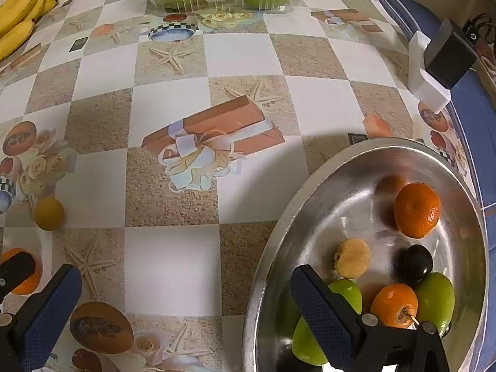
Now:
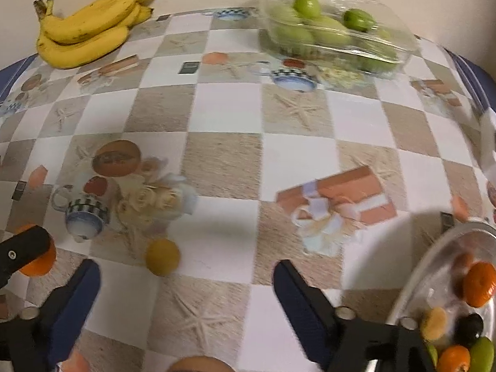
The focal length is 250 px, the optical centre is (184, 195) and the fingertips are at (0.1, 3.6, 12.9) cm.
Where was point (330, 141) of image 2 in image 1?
[202, 80]
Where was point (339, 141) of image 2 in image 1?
[213, 78]
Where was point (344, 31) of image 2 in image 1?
out of view
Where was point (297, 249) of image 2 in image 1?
[166, 187]
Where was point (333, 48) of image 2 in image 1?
out of view
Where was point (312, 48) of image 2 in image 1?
out of view
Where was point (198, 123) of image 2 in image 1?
[80, 91]
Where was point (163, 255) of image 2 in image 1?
[49, 212]
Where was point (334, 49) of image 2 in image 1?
out of view
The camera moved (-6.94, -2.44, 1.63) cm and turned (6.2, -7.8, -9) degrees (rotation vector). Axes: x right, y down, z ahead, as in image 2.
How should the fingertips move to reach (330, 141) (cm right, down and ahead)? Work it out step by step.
Match in image 1: (202, 80)
Lens distortion: too large to triangulate
Depth ~ 18.4 cm
Right of the camera ~ 12.5 cm
Down from the camera ~ -4.6 cm
From the fingertips = (right, down, depth) - fingertips = (12.5, -4.6, 18.4) - (0.1, 3.6, 12.9) = (12.4, -8.2, 5.5) cm
Is that point where the fingertips would close? no
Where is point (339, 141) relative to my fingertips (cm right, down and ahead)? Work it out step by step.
Match in image 1: (213, 78)
Lens distortion: too large to triangulate
Depth ~ 18.3 cm
Right of the camera ~ 13.4 cm
Down from the camera ~ -4.7 cm
From the fingertips = (right, down, depth) - fingertips = (13.4, -4.7, 18.3) - (0.1, 3.6, 12.9) = (13.3, -8.3, 5.4) cm
Is that point where the fingertips would close? no
